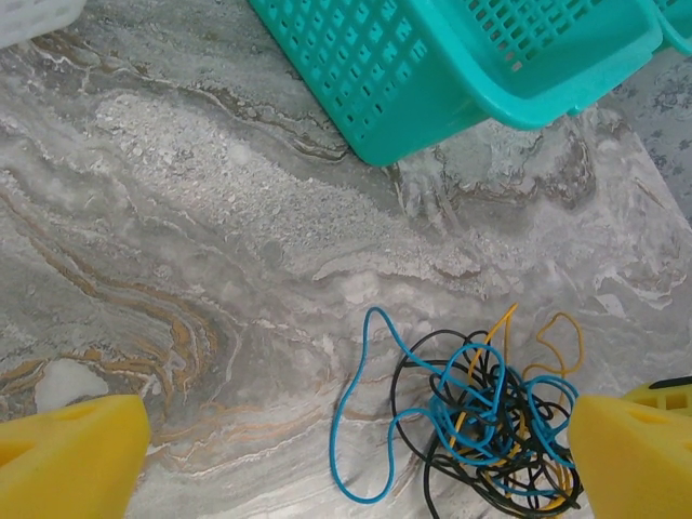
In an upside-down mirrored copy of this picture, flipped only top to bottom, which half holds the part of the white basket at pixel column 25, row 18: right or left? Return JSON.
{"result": "left"}
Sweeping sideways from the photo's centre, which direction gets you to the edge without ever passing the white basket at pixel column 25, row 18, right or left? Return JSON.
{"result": "right"}
